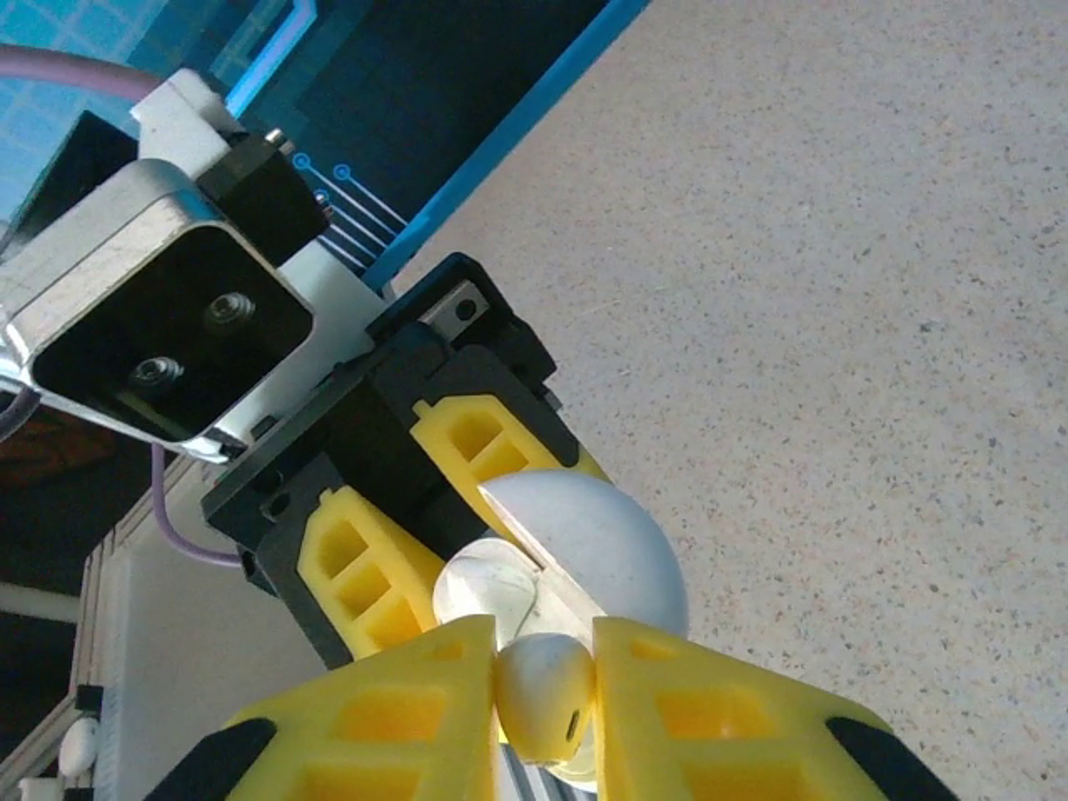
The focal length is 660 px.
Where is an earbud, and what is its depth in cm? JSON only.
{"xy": [543, 675], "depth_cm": 8.1}
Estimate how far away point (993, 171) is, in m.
0.358
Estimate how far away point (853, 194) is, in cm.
40.6
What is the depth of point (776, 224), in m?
0.434
